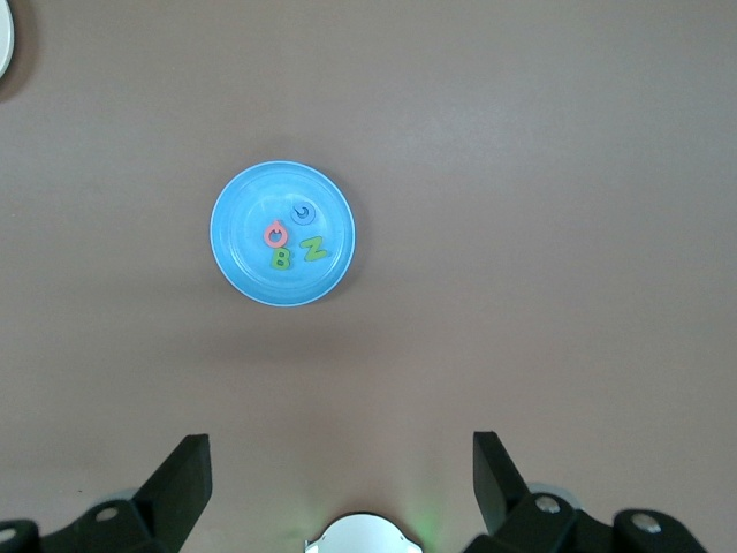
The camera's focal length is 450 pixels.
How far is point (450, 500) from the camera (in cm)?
69.9
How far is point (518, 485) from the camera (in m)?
0.115
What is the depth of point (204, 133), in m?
0.606
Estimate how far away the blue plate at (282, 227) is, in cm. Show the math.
True span ~ 19.6 cm
Opposite edges: (283, 161), (283, 305)
Span in the image = 305 - 161 = 144 px
Distance from the camera = focal length * true span / span in the image = 450 * 19.6 / 144 = 61.2 cm
